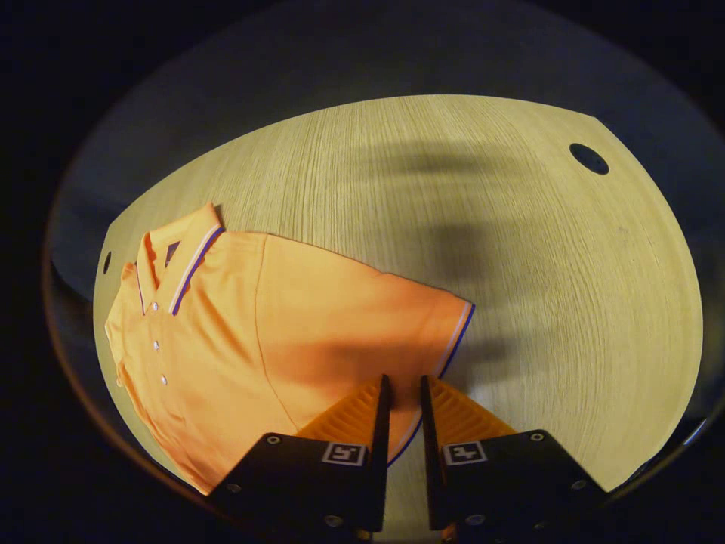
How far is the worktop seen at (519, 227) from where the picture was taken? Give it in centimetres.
13.6 cm.
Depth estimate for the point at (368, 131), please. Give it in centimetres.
19.4 cm.
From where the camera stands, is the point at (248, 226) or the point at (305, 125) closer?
The point at (248, 226).
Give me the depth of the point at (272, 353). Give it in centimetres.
14.8 cm.
